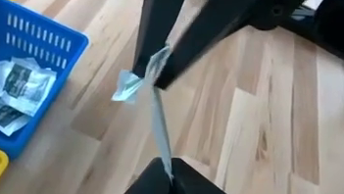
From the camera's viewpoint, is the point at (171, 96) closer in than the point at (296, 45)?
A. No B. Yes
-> B
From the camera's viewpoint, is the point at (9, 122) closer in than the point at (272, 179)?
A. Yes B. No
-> A
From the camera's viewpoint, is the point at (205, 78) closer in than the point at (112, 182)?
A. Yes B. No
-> B
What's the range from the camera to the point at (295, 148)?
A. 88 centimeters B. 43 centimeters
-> B
